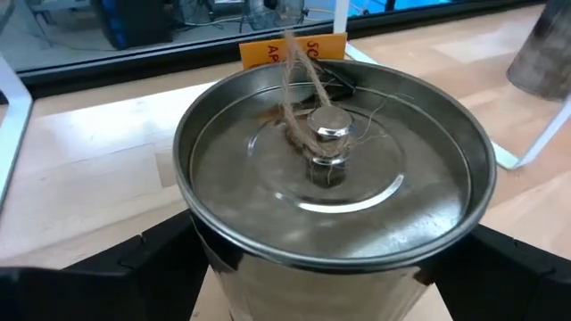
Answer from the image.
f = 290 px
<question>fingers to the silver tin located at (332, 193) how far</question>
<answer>The gap is 2.5 cm.</answer>
